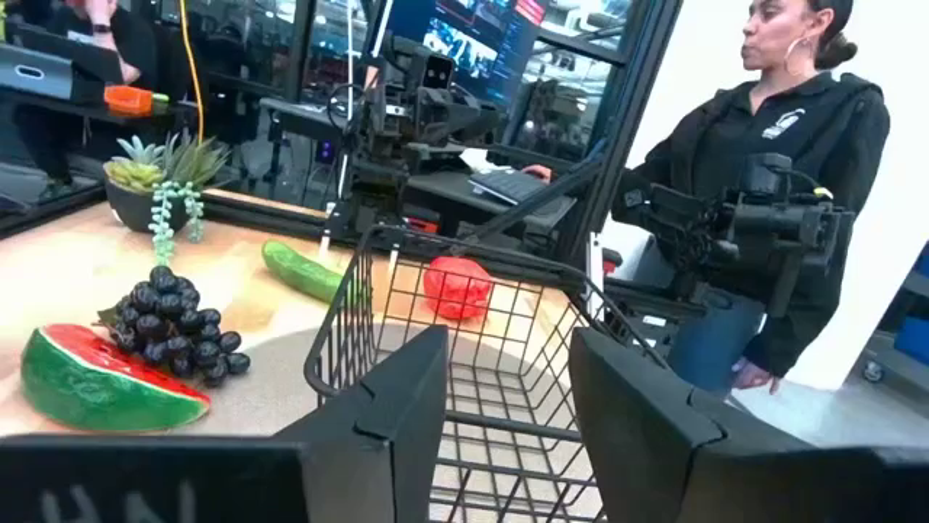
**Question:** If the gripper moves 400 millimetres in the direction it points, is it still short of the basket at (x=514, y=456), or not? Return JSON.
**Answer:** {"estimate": false}

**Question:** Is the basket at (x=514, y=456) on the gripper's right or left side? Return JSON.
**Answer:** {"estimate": "right"}

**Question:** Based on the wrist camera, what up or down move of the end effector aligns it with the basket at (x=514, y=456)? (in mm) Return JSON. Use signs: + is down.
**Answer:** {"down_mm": 228}

